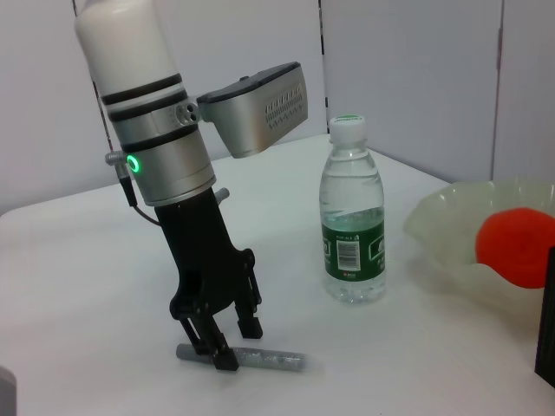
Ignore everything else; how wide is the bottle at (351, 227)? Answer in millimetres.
About 58 mm.
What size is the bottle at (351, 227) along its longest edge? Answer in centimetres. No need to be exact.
About 18 cm.
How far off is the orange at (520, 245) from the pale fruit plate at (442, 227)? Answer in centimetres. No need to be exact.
About 10 cm.
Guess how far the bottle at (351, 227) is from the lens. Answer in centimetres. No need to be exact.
About 47 cm.
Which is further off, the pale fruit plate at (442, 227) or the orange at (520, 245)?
The pale fruit plate.
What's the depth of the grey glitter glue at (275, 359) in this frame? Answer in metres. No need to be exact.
About 0.44 m.
